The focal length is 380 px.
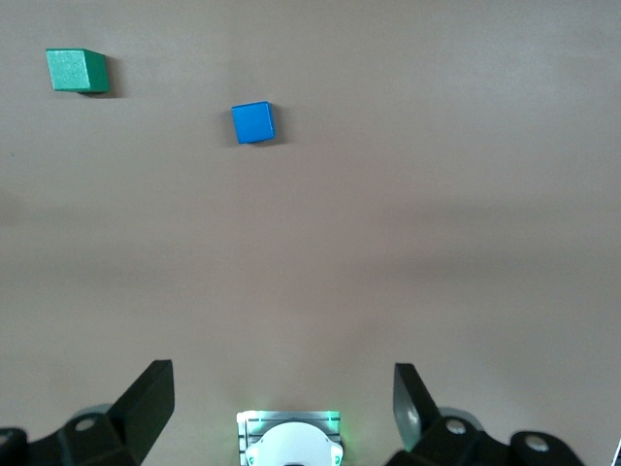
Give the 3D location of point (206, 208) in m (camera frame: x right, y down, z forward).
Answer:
(-0.167, -0.041, 0.586)

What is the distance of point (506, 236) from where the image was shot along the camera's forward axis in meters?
0.612

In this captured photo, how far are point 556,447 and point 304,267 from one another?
531 mm

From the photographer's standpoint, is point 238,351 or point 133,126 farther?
point 238,351

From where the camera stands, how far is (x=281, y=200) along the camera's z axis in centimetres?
58.5

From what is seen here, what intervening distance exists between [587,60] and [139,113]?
2.137 ft

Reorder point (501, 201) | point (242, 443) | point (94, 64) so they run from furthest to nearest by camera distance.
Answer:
point (242, 443), point (501, 201), point (94, 64)

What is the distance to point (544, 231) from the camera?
0.611 m

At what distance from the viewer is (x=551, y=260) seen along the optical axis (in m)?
0.627

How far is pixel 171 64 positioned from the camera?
0.524m

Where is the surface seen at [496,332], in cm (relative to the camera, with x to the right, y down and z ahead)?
(32.7, 17.5, 66.6)

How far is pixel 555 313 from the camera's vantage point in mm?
657

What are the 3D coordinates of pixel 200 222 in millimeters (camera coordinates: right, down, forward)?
(-178, -19, 593)

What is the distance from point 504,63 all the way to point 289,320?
51.7 cm

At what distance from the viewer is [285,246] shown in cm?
60.8

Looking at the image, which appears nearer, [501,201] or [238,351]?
[501,201]

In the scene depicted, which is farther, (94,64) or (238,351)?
(238,351)

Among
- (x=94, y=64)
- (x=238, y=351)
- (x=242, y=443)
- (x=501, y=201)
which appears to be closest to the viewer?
(x=94, y=64)

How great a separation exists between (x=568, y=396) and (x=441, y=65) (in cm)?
65.5

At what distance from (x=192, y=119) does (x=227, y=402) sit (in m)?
0.504

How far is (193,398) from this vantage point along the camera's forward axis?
69.3 cm

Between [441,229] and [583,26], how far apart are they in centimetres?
34.2

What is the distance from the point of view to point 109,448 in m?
0.097
